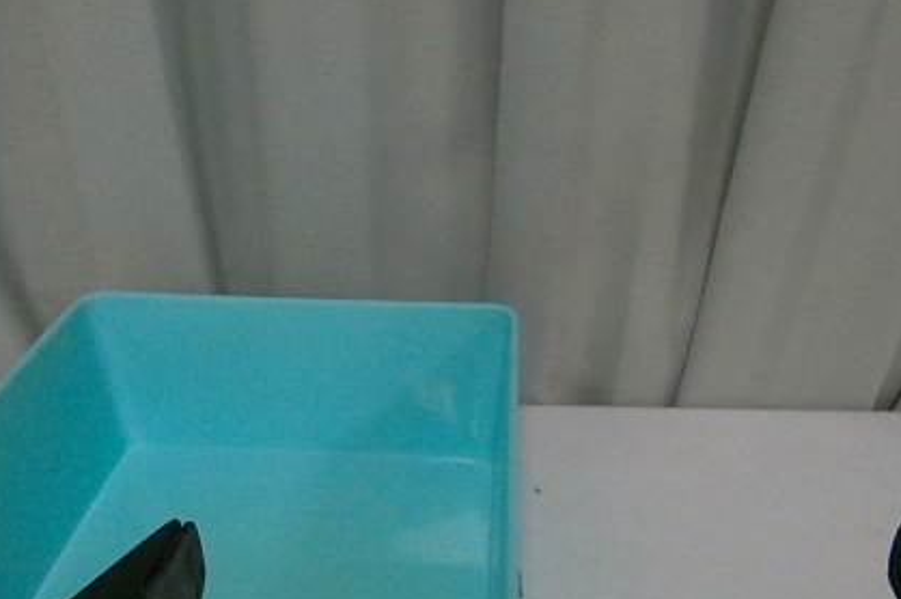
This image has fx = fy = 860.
Teleop check — nudging the hand 200 mm forward, would it still be short of the rectangular turquoise plastic bin at (330, 440)? True or false?
=> true
Could you work out how far sideways the hand must move to line up with the rectangular turquoise plastic bin at (330, 440)?
=> left 83 mm
